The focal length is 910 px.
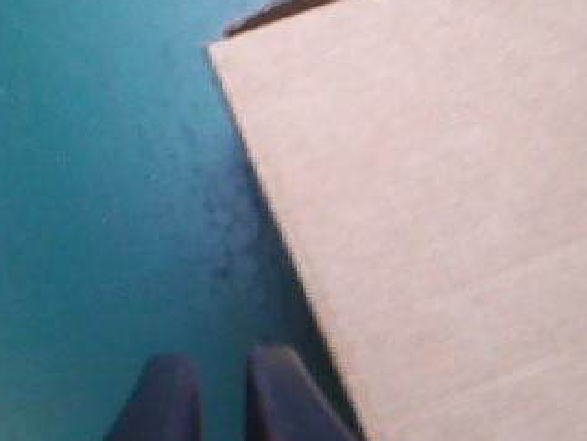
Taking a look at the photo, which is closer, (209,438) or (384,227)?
(384,227)

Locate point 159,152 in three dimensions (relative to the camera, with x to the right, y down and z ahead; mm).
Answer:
(-47, -24, 315)

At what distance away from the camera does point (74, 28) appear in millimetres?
319

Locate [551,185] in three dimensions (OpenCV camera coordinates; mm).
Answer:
(60, -8, 222)

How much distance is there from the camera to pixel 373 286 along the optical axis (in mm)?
218

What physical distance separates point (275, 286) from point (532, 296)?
11.1 centimetres

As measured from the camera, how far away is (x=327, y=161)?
0.22m

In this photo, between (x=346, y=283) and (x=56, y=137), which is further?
(x=56, y=137)

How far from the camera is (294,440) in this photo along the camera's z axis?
0.09 meters

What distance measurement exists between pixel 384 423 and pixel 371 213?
49 mm

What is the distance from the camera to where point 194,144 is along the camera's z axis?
31.6 centimetres

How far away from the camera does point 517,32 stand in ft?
0.74

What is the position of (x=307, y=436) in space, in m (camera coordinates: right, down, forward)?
(0.001, 0.022, 0.094)

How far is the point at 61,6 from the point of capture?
320 millimetres

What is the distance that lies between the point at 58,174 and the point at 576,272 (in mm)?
177

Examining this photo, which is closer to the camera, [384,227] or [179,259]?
[384,227]

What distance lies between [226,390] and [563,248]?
0.435ft

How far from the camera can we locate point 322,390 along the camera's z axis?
0.31 m

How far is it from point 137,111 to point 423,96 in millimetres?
127

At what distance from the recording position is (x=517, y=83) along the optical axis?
0.23m

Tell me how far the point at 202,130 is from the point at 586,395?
156mm
